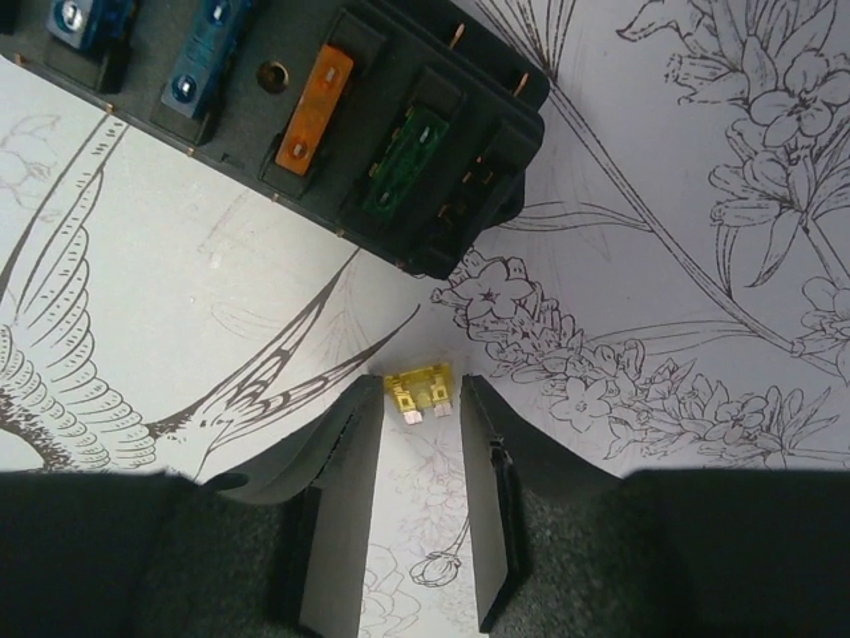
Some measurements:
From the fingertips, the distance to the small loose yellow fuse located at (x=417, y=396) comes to 5 mm.
